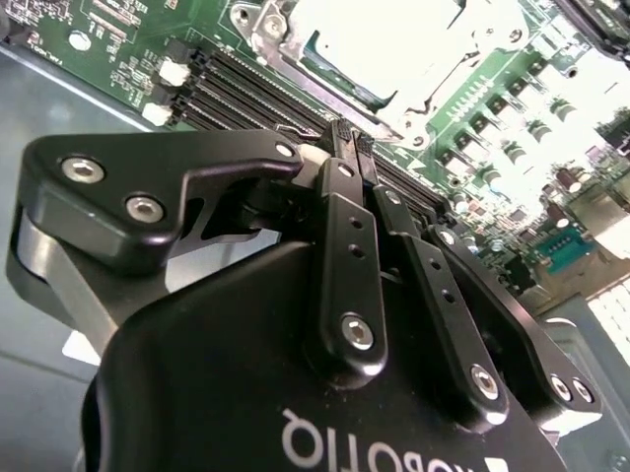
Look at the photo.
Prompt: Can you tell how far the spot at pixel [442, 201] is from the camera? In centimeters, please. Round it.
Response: Roughly 20 centimeters.

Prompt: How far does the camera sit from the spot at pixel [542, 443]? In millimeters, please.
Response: Close to 82 millimeters.

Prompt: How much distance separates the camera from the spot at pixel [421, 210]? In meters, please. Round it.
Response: Approximately 0.21 meters.

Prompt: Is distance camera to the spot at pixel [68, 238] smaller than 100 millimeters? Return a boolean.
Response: True

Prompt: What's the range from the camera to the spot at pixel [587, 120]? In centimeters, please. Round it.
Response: Its depth is about 18 centimeters.

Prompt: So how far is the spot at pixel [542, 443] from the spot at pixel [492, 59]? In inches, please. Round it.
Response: Roughly 6 inches in a straight line.

